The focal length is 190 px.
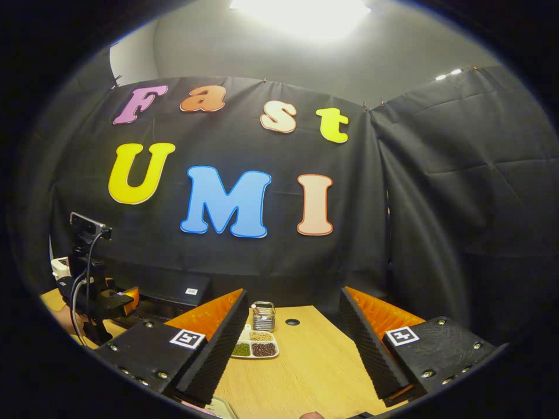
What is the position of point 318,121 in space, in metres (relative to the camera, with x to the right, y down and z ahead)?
(0.208, -0.550, 0.909)

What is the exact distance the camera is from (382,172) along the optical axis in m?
0.911

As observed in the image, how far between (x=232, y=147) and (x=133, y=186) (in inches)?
19.96

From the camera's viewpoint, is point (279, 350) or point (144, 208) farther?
point (144, 208)

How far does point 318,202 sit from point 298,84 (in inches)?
35.96

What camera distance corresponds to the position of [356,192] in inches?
34.70

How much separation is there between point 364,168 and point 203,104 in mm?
939

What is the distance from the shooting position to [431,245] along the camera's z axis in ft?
1.990

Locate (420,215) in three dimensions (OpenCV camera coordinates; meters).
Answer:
(0.654, 0.028, 0.691)

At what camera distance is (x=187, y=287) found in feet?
1.461

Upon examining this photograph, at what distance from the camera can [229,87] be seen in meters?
0.822

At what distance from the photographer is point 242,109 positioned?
815mm

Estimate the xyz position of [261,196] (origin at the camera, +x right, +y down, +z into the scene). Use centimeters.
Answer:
(-7.4, -6.2, 77.1)

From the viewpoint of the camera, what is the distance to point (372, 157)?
92.4cm

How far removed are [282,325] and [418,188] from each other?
90.4 cm

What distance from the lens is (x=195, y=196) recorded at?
712 mm

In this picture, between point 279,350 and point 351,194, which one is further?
point 351,194

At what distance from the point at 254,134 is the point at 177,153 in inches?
14.53

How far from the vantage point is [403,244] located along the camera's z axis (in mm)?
746

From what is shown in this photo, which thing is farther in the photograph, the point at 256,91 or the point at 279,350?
the point at 256,91

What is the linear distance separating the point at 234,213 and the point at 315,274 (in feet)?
1.518
